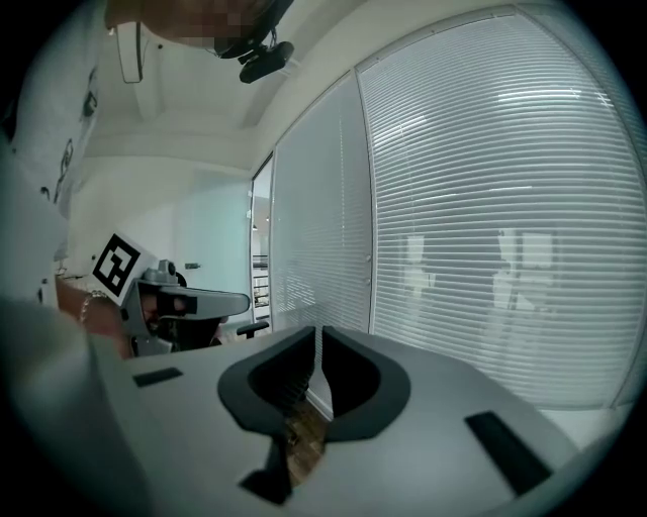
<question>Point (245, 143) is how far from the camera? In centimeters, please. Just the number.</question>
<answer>203.1</answer>
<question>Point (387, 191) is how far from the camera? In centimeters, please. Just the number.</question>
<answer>55.9</answer>
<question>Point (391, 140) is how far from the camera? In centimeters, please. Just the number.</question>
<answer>52.6</answer>
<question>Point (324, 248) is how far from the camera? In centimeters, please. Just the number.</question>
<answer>84.6</answer>
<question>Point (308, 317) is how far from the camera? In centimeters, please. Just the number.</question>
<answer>95.7</answer>
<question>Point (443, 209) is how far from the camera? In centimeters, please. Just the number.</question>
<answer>40.6</answer>
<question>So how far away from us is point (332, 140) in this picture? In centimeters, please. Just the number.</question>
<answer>79.6</answer>
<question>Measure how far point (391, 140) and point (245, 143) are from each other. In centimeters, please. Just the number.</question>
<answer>256.4</answer>
